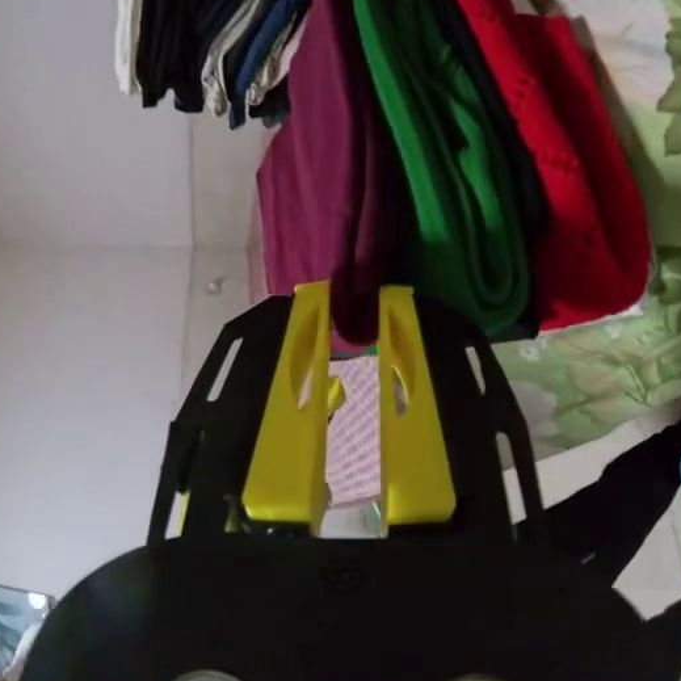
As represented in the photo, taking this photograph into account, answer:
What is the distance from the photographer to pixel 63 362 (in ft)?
6.340

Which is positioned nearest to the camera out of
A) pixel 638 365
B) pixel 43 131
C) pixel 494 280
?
pixel 494 280

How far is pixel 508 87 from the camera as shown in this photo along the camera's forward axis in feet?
0.421

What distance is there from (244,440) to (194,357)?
223.3 centimetres

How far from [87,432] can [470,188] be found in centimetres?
232.8

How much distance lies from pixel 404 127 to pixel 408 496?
130 millimetres

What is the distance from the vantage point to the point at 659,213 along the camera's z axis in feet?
0.466

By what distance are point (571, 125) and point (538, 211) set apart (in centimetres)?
5.6

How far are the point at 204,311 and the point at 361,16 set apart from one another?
2295mm

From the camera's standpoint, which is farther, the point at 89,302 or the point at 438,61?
the point at 89,302

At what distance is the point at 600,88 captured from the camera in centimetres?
14.5

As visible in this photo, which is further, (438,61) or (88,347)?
(88,347)

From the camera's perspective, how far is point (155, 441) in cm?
191.2

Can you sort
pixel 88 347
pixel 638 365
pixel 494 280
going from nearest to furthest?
pixel 494 280
pixel 638 365
pixel 88 347

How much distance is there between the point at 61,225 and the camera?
6.697 feet

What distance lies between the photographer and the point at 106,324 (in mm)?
2096

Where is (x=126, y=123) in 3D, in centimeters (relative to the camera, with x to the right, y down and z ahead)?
(-110.0, -104.0, 148.0)

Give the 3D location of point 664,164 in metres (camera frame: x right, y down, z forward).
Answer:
(0.166, -0.083, 0.129)

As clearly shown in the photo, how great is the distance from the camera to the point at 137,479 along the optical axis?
1801 mm

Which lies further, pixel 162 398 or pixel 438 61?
pixel 162 398

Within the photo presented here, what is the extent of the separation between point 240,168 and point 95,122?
0.840m

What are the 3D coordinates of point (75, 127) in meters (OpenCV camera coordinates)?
(-1.401, -1.034, 1.430)

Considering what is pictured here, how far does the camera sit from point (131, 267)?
2298 millimetres
